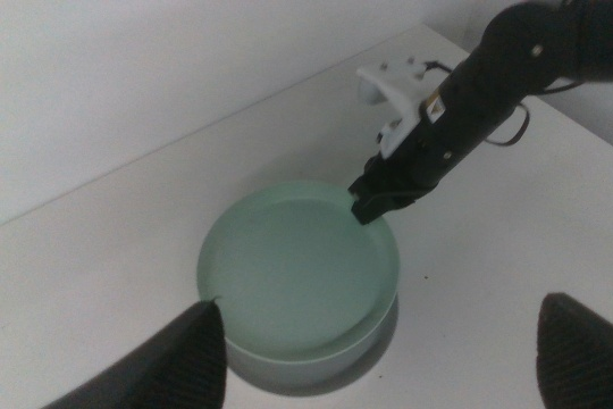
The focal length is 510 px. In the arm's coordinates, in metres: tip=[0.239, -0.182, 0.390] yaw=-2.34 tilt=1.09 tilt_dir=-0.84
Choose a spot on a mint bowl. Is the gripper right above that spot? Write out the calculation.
Mint bowl: pixel (297, 267)
Going straight down, the gripper lands: below the image
Error right in the image ≈ -0.034 m
Error up in the image ≈ 0.225 m
Image right, in the arm's axes = (cos(yaw), sin(yaw)) = (cos(-2.34), sin(-2.34)) = (-0.696, -0.718)
Image up, in the arm's axes = (-sin(yaw), cos(yaw)) = (0.718, -0.696)
Move = error right * image right + error up * image up = -0.034 * (-0.696, -0.718) + 0.225 * (0.718, -0.696) = (0.185, -0.132) m
New position = tip + move = (0.239, -0.182) + (0.185, -0.132) = (0.424, -0.314) m
Length of the move = sqrt(0.185^2 + (-0.132)^2) = 0.227 m
Lined up (within 0.02 m)? 0.227 >= 0.02, so no
